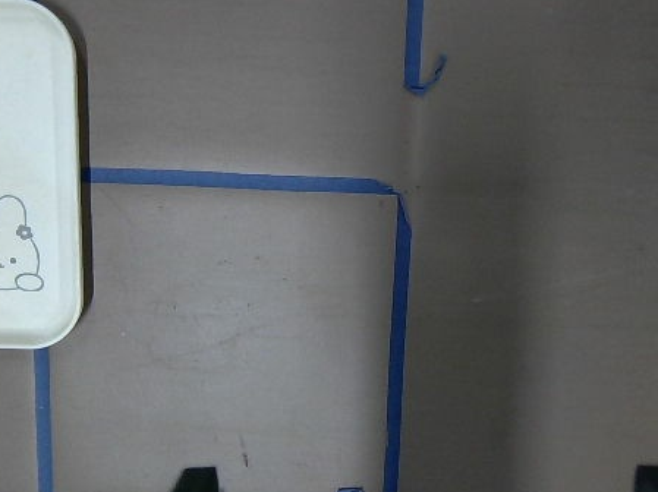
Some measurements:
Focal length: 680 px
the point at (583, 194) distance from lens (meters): 0.44
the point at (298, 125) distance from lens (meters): 0.44
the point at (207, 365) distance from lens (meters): 0.47
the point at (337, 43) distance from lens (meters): 0.43
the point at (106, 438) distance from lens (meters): 0.48
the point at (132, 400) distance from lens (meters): 0.48
